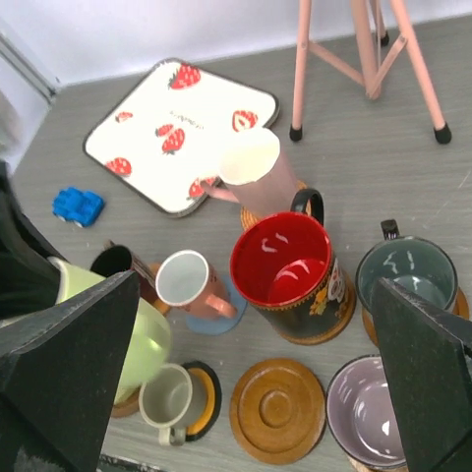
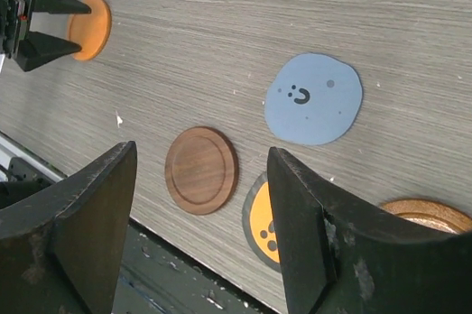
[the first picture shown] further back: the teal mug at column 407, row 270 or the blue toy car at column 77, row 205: the blue toy car
